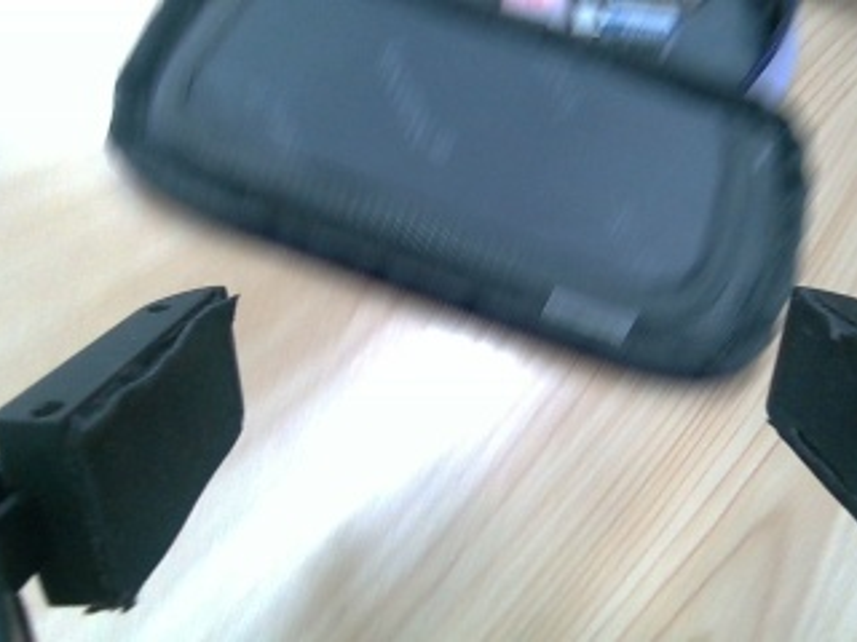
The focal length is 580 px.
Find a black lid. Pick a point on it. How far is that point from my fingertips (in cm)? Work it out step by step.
Where the fingertips would meet: pixel (521, 354), depth ~ 11.2 cm
Black lid: pixel (464, 172), depth ~ 18.0 cm
Ahead = object depth - fingertip depth = 18.0 - 11.2 = 6.8 cm
Right of the fingertips ~ -1.1 cm
Down from the fingertips ~ -5.2 cm
Total distance = sqrt(ahead**2 + right**2 + down**2) = sqrt(6.8**2 + (-1.1)**2 + (-5.2)**2) = 8.6 cm
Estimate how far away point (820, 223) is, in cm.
21.1
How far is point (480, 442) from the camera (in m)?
0.157
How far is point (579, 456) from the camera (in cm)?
15.8
